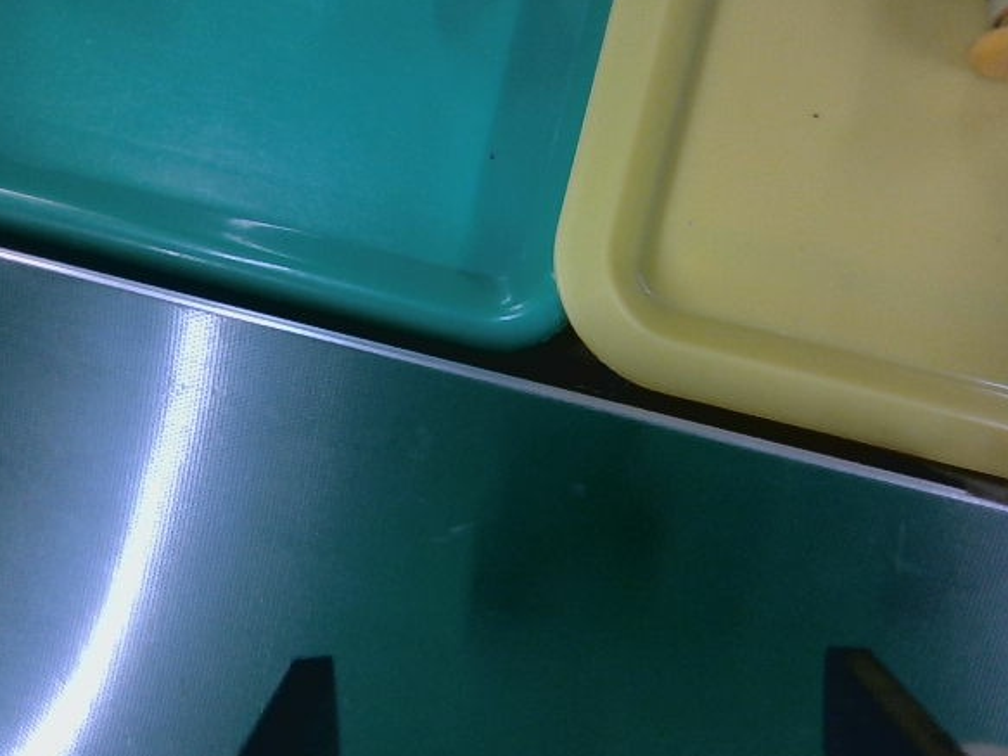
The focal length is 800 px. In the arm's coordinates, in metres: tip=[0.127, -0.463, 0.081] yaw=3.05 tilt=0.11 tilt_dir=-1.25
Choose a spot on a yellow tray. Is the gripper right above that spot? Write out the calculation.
Yellow tray: at (813, 229)
Where the gripper would land: (572, 641)
Gap right in the picture ≈ 0.074 m
Gap up in the picture ≈ 0.099 m
Picture right, in the arm's axes = (cos(yaw), sin(yaw)) = (cos(3.05), sin(3.05)) = (-0.996, 0.091)
Picture up, in the arm's axes = (-sin(yaw), cos(yaw)) = (-0.091, -0.996)
Move = gap right * picture right + gap up * picture up = 0.074 * (-0.996, 0.091) + 0.099 * (-0.091, -0.996) = (-0.083, -0.092) m
Target = tip + move = (0.127, -0.463) + (-0.083, -0.092) = (0.044, -0.555) m
Distance to move = sqrt((-0.083)^2 + (-0.092)^2) = 0.124 m
Lined up (within 0.02 m)? 0.124 >= 0.02, so no
